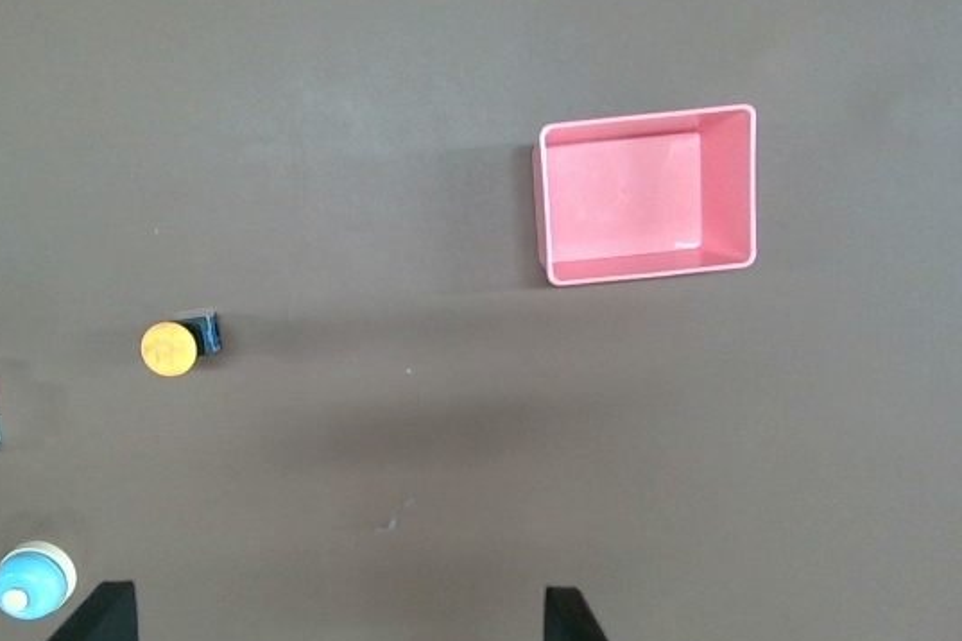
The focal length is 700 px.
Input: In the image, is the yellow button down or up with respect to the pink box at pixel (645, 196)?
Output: down
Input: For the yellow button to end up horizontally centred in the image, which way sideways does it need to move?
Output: right
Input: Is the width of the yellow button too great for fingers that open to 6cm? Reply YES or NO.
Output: NO
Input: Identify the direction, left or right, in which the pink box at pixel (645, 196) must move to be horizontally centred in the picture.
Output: left
